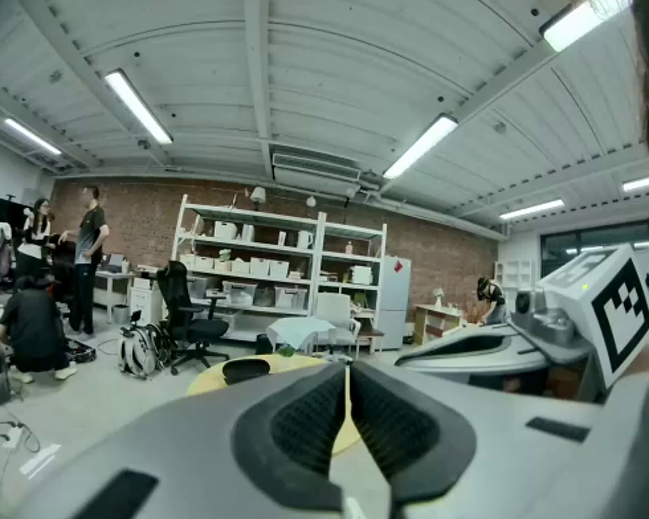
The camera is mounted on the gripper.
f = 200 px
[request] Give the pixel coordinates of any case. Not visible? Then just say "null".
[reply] (245,372)
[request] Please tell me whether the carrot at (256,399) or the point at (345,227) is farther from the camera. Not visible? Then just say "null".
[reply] null
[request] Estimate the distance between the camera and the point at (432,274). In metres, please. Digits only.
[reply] 3.67
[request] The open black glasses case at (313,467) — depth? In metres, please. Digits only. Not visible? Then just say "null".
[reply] null
